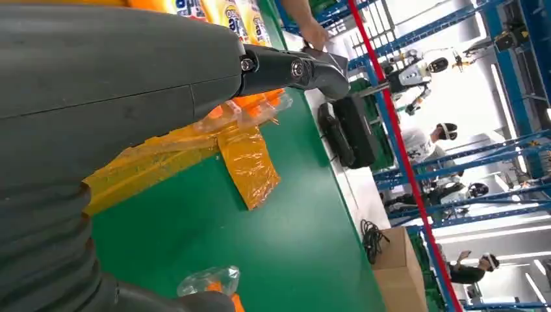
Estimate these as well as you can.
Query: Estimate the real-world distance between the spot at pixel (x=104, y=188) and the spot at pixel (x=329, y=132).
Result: 65.5 centimetres
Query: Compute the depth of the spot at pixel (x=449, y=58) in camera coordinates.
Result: 314.6 centimetres
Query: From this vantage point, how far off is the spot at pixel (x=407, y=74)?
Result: 320.6 centimetres
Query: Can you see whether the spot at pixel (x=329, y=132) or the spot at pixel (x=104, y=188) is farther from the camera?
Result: The spot at pixel (x=329, y=132)
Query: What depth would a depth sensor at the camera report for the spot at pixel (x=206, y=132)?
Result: 37.6 centimetres
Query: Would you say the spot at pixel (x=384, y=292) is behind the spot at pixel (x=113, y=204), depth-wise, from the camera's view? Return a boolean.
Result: True
